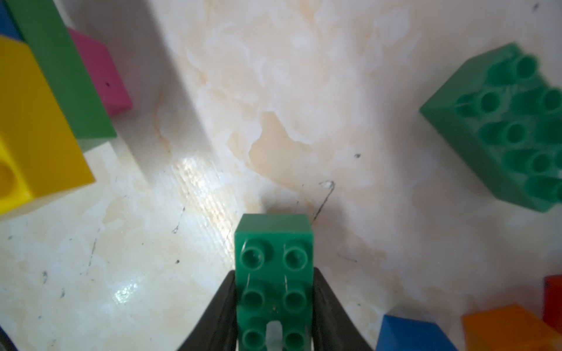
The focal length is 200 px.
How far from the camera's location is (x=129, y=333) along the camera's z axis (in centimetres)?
12.7

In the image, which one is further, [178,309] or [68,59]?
[178,309]

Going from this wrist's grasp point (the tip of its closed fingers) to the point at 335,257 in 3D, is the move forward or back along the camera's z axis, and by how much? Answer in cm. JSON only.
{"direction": "forward", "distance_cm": 2.0}

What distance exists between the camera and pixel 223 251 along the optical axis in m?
0.117

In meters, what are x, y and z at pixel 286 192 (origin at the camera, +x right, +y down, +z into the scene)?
(0.006, 0.011, 0.110)

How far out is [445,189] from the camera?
0.107 metres

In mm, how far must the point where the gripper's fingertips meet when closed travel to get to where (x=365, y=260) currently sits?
55

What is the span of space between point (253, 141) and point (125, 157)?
73 mm

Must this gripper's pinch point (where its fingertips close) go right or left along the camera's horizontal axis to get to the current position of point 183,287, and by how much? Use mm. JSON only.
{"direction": "left", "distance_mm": 57}

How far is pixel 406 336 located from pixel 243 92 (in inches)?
5.97

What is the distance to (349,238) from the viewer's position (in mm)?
113

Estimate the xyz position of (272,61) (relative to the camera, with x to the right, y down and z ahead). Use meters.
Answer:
(-0.001, -0.052, 0.101)

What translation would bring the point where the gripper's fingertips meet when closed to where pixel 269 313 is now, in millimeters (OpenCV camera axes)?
(-3, 4, -14)

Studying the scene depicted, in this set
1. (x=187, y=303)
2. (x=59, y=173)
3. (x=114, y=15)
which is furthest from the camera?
(x=187, y=303)

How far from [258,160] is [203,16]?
0.073 m

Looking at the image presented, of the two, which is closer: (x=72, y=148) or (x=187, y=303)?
(x=72, y=148)

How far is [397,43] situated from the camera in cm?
9.8

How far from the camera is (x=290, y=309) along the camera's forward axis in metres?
0.077

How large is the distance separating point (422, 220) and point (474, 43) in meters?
0.087

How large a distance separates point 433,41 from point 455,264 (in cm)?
11.4

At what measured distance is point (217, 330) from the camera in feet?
0.207

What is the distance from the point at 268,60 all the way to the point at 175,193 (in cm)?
8.5

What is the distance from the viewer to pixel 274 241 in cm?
7.9

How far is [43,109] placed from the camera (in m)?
0.065

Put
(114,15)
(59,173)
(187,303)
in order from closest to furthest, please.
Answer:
1. (59,173)
2. (114,15)
3. (187,303)

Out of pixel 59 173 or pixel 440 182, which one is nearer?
pixel 59 173

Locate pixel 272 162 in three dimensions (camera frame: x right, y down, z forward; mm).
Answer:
(-2, -4, 108)
